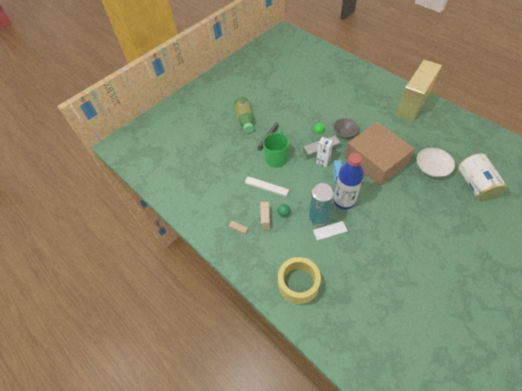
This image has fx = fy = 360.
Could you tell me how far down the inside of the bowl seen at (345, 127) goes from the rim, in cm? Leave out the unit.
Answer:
2
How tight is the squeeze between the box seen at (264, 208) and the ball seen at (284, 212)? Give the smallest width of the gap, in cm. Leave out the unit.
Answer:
2
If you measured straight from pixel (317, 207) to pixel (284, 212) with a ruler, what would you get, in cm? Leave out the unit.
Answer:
11
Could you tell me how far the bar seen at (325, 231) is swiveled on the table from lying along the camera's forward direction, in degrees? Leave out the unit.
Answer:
78
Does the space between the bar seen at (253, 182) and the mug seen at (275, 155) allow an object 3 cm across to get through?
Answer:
Yep.
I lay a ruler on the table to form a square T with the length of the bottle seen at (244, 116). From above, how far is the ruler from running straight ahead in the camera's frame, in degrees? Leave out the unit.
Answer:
77
